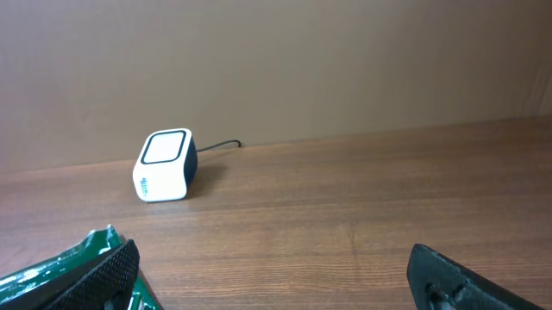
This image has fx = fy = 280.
Of point (x=480, y=210) and point (x=59, y=156), the shallower in depth is point (x=480, y=210).
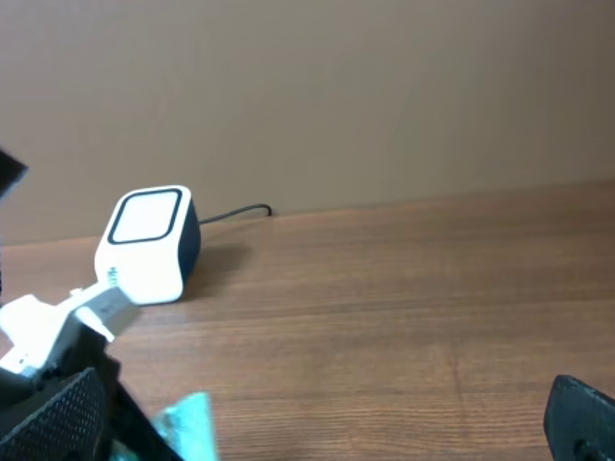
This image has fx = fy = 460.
Of point (x=515, y=426) and point (x=289, y=407), the shallower in depth is point (x=515, y=426).
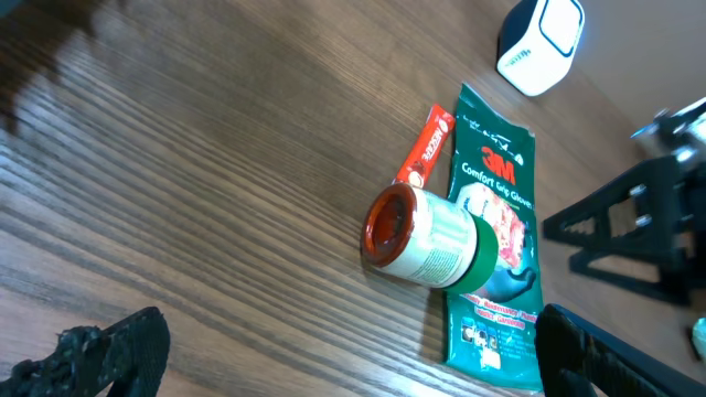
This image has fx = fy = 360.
Of point (x=86, y=220) and point (x=505, y=118), the shallower in depth is point (x=86, y=220).
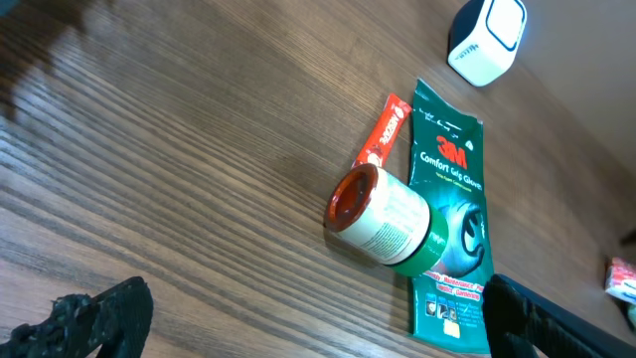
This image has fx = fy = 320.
Of point (x=480, y=115) and point (x=613, y=222), the shallower in depth is point (x=480, y=115).
